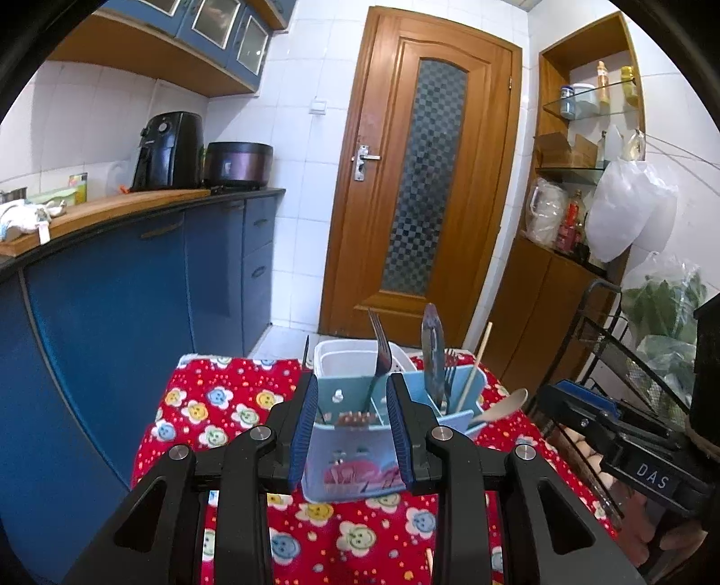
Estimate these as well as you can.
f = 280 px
**Question:** Which sits further from the lens, pixel (285, 317) or pixel (324, 528)?
**Answer:** Pixel (285, 317)

**Question:** what is distance between the caddy near (356, 446) and pixel (324, 528)
No need to be exact.
**Answer:** 4 in

**Question:** Is the caddy near (356, 446) nearer to the camera than pixel (389, 168), or the other way round?
**Answer:** The caddy near (356, 446)

